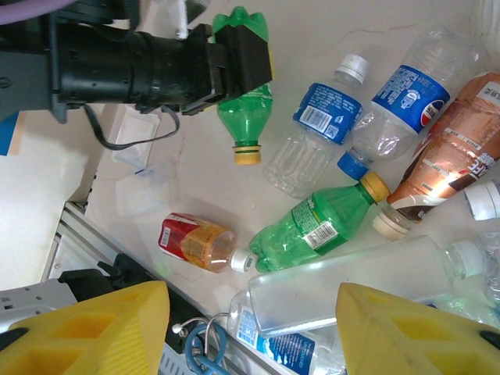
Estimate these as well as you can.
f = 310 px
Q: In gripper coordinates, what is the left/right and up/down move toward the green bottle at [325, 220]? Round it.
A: You'd move 3 inches to the right and 4 inches down.
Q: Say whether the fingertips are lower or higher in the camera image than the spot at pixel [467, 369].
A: The fingertips are higher in the camera image.
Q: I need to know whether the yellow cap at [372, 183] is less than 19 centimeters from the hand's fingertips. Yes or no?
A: No
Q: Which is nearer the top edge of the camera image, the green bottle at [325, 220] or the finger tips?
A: The green bottle at [325, 220] is closer to the top edge than the finger tips.
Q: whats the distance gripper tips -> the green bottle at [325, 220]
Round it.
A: Around 9 inches, I'd say.
